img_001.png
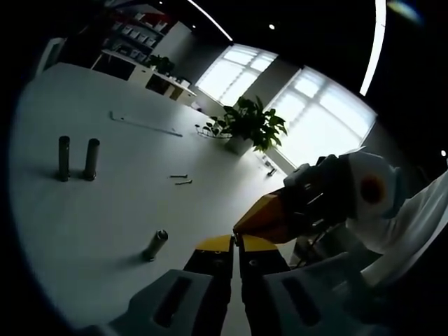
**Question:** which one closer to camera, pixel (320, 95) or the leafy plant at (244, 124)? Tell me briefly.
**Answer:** The leafy plant at (244, 124) is the nearer one.

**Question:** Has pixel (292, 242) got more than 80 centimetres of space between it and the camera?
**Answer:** no

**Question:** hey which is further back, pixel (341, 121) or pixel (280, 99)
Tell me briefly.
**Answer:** I'd go with pixel (280, 99).

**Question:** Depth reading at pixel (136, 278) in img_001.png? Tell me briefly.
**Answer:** I'd say 10.9 centimetres.

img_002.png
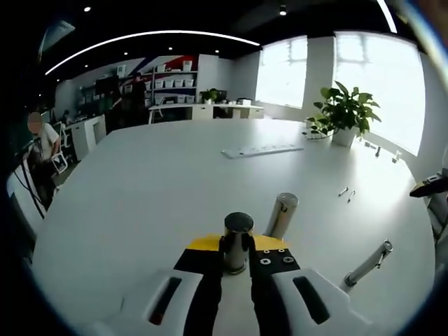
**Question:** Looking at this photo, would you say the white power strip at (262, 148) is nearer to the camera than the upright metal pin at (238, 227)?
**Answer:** no

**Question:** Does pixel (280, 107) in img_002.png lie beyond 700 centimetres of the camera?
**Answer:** no

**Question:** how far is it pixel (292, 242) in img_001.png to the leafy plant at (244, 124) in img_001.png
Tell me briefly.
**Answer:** Close to 63.7 centimetres.

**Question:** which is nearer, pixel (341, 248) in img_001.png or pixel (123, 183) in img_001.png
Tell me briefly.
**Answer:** Pixel (123, 183) in img_001.png is the nearer one.

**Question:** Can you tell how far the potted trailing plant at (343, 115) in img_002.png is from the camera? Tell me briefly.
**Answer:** Estimated at 56.4 centimetres.

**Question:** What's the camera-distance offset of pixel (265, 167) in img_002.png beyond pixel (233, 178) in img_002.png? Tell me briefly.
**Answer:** Roughly 5.3 centimetres.

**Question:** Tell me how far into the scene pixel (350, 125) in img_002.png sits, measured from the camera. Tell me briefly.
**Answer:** Its depth is about 53.6 centimetres.

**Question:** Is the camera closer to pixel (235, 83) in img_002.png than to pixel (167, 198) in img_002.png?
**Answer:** no

